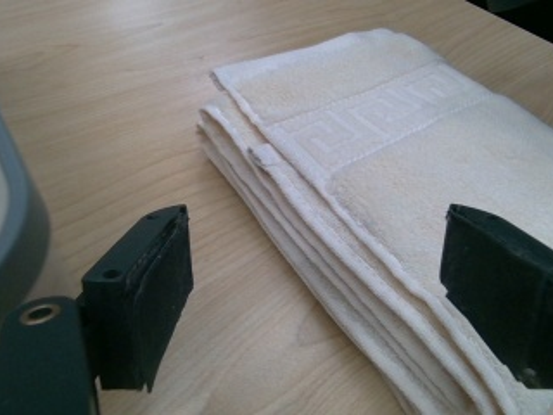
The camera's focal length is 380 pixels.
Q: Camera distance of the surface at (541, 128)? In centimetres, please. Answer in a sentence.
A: Looking through the camera, the surface at (541, 128) is about 20.5 centimetres away.
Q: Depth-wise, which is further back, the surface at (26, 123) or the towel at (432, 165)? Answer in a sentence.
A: Ranking the surface at (26, 123) and the towel at (432, 165) by depth, the farther comes out as the surface at (26, 123).
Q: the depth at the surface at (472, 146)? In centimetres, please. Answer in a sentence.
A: From where the picture was taken, the surface at (472, 146) is about 19.4 centimetres away.
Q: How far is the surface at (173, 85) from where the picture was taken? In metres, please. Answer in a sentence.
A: The surface at (173, 85) sits 0.270 metres from the camera.
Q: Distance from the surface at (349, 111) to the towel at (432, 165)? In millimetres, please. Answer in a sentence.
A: Going straight from the towel at (432, 165) to the surface at (349, 111) covers 54 millimetres.
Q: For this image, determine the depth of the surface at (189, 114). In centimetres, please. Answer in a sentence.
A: The surface at (189, 114) lies at roughly 25.2 centimetres from the camera.
